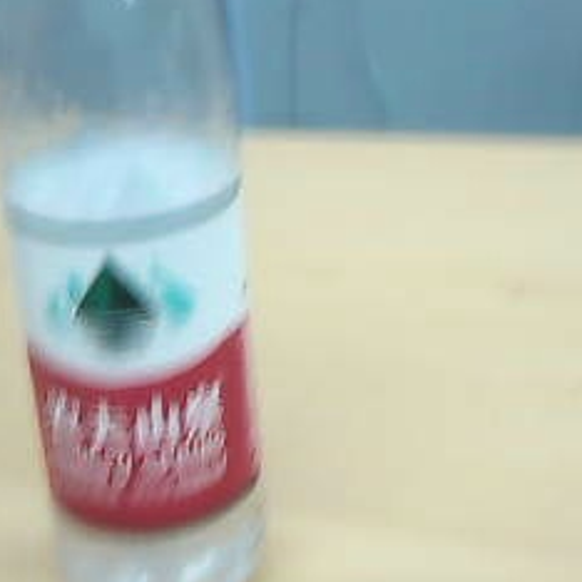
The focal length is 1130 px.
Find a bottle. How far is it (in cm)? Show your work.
Pixel: (110, 93)
Edges: (8, 215), (237, 179)
Size in pixels = √((237 - 8)² + (215 - 179)²) = 232 px
Physical size ≈ 5.8 cm
Distance from the camera = focal length × physical size / size in pixels = 1130 × 5.8 / 232 = 28.2 cm
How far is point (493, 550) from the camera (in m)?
0.353
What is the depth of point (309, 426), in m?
0.420
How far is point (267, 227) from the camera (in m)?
0.587
